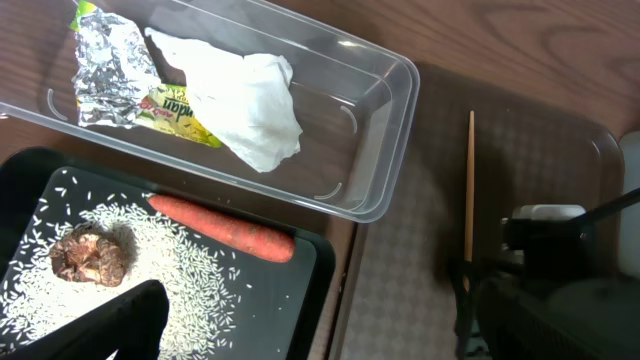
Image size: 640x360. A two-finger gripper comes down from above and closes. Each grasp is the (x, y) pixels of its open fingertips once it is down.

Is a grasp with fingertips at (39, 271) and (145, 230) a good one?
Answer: Yes

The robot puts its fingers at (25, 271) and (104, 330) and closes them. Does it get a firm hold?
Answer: No

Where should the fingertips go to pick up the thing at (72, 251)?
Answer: [[87, 292], [106, 219]]

